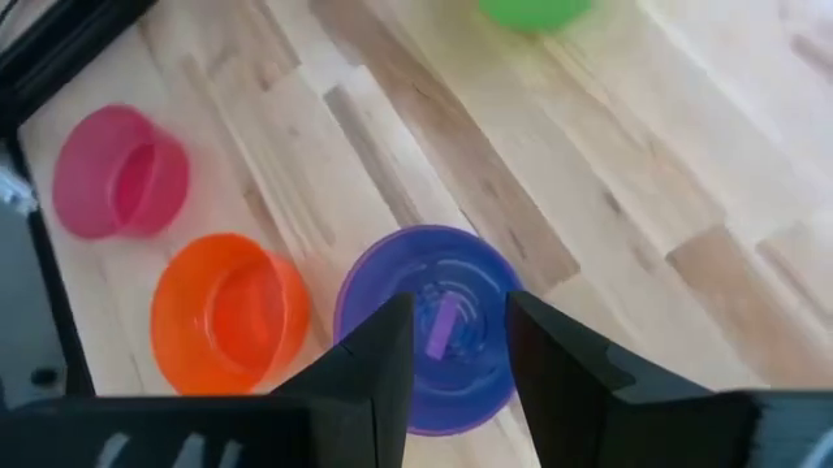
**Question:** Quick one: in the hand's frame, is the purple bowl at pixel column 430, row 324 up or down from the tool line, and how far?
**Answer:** Move the gripper 10.1 centimeters down.

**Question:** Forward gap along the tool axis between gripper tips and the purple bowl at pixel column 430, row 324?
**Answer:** 15.2 centimeters or so.

